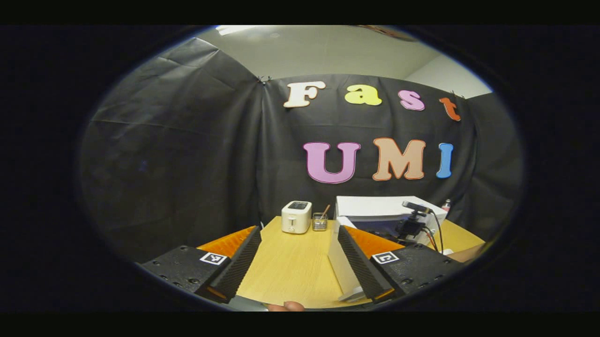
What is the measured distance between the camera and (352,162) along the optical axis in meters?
0.807

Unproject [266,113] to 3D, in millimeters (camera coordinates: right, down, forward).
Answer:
(-224, -428, 894)

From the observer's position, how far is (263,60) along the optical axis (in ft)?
3.386

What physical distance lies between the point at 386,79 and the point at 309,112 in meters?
0.640

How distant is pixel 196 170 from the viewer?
0.521 metres

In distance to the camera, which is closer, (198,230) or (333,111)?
(198,230)

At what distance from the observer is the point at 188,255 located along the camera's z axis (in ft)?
0.197

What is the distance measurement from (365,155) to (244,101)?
799 mm

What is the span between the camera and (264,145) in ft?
2.955

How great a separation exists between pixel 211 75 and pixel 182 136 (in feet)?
1.286

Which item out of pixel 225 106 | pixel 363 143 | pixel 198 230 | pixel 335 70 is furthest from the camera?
pixel 335 70

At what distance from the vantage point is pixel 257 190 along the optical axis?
0.929 metres

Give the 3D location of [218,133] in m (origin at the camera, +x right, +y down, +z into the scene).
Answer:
(-0.396, -0.203, 0.625)

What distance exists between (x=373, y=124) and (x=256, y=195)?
0.886 metres

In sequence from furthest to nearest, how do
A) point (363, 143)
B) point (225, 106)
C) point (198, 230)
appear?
point (363, 143), point (225, 106), point (198, 230)

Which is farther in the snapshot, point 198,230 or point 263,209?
point 263,209

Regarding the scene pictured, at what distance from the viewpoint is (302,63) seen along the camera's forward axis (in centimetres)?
102.9

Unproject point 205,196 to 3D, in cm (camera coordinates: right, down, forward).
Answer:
(-42.4, 13.3, 56.5)

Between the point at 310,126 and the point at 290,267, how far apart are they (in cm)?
81.4

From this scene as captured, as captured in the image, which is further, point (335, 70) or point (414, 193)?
point (335, 70)

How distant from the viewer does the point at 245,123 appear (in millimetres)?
813

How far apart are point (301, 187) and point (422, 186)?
0.792 metres

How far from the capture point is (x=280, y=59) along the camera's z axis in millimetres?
1021
